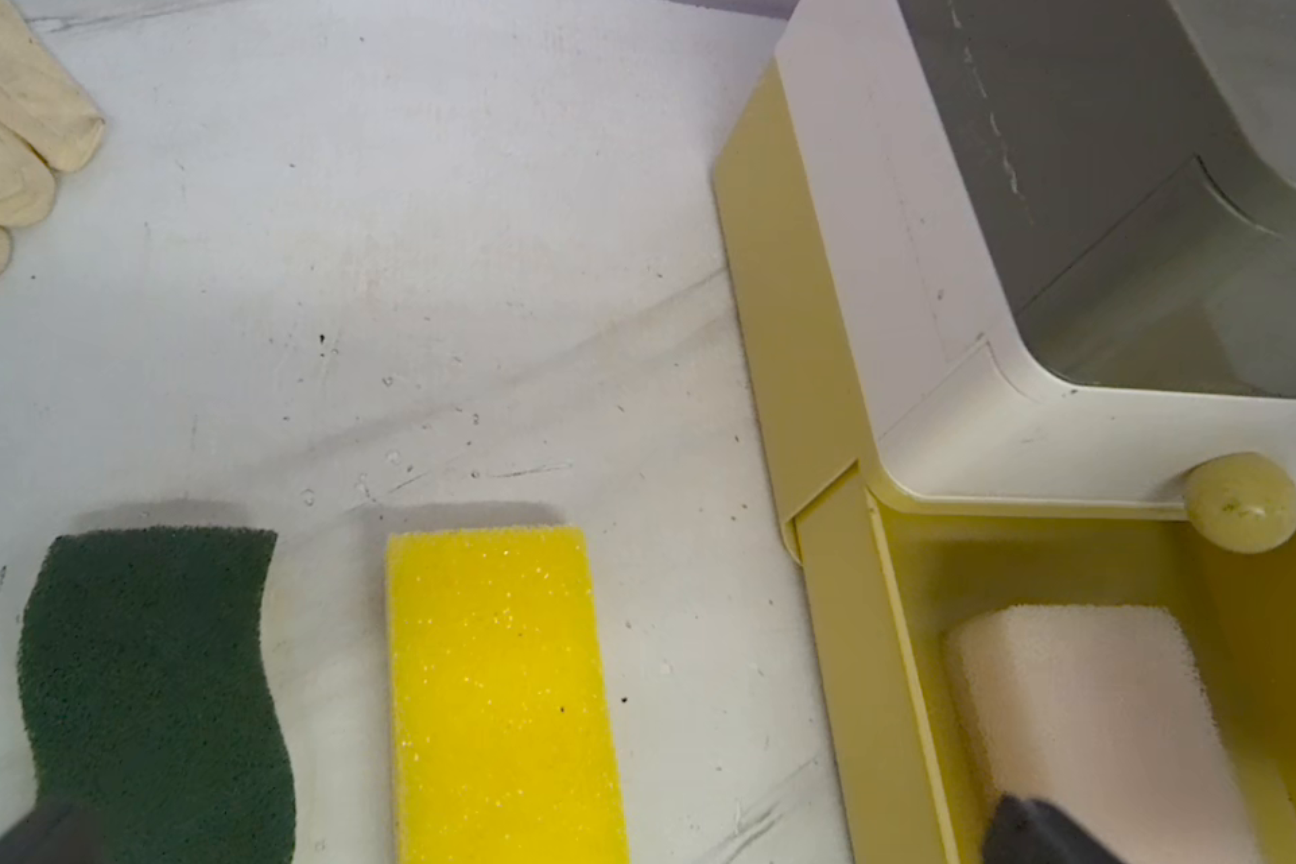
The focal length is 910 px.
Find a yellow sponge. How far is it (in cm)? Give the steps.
Position in the image: (508, 773)
Opposite edges: (393, 745), (611, 734)
Apparent span = sqrt((611 - 393)^2 + (745 - 734)^2) = 218 px
Real span ≈ 6.9 cm
Distance = focal length * real span / apparent span = 910 * 6.9 / 218 = 28.8 cm
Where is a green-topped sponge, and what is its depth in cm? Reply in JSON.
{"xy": [148, 711], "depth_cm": 26.1}
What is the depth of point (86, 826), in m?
0.094
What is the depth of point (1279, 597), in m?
0.361
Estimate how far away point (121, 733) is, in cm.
25.7
